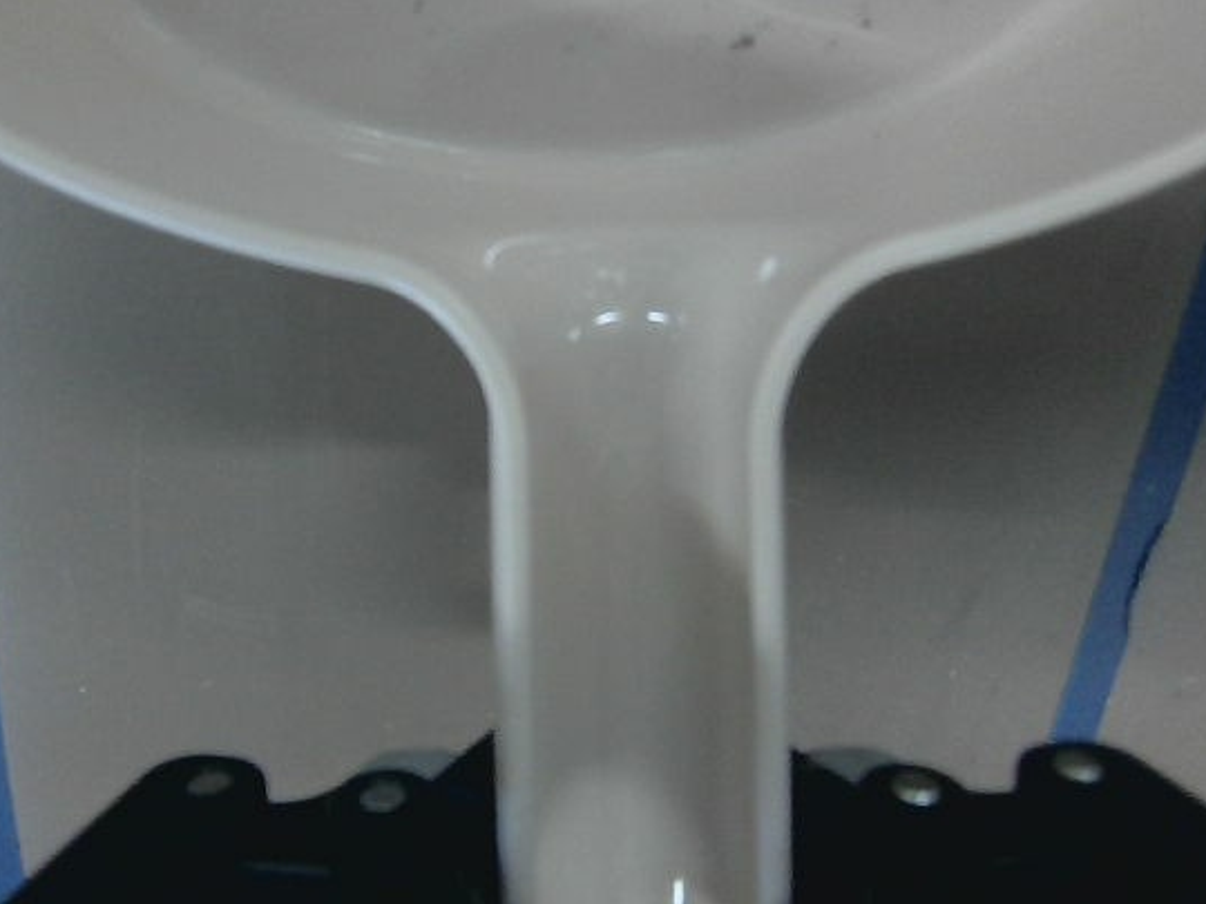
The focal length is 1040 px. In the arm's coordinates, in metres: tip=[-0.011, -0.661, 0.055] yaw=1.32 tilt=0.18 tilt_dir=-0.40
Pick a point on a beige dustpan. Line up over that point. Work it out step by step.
Beige dustpan: at (635, 579)
Spot straight below the gripper: (613, 692)
Offset right in the image ≈ 0.003 m
Offset up in the image ≈ 0.019 m
Image right, in the arm's axes = (cos(yaw), sin(yaw)) = (cos(1.32), sin(1.32)) = (0.248, 0.969)
Image up, in the arm's axes = (-sin(yaw), cos(yaw)) = (-0.969, 0.248)
Move = offset right × image right + offset up × image up = 0.003 × (0.248, 0.969) + 0.019 × (-0.969, 0.248) = (-0.018, 0.008) m
New position = tip + move = (-0.011, -0.661) + (-0.018, 0.008) = (-0.029, -0.653) m
Length of the move = √((-0.018)² + 0.008²) = 0.01970 m
Lined up before moving (within 0.02 m)? 0.01970 < 0.02, so yes
